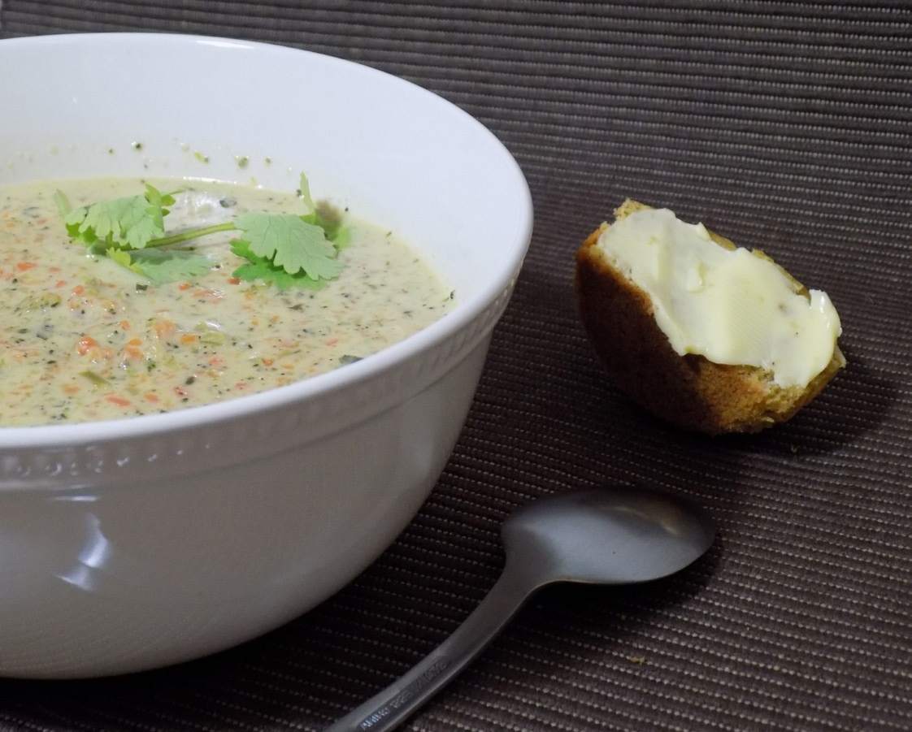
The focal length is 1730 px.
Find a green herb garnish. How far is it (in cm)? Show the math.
Location: (254, 244)
Edge pixels: (67, 228), (336, 250)
Span in pixels = sqrt((336 - 67)**2 + (250 - 228)**2) = 270 px
Actual span ~ 7.0 cm
Distance = focal length * actual span / span in pixels = 1730 * 7.0 / 270 = 44.9 cm
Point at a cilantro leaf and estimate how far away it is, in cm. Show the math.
Location: (290, 244)
Edge pixels: (236, 218), (342, 268)
Span in pixels = sqrt((342 - 236)**2 + (268 - 218)**2) = 117 px
Actual span ~ 3.0 cm
Distance = focal length * actual span / span in pixels = 1730 * 3.0 / 117 = 44.4 cm
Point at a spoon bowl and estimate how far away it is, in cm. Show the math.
Location: (606, 536)
Edge pixels: (505, 542), (714, 530)
Span in pixels = sqrt((714 - 505)**2 + (542 - 530)**2) = 209 px
Actual span ~ 5.0 cm
Distance = focal length * actual span / span in pixels = 1730 * 5.0 / 209 = 41.4 cm
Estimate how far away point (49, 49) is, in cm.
48.7
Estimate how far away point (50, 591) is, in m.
0.342
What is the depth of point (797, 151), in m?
0.617
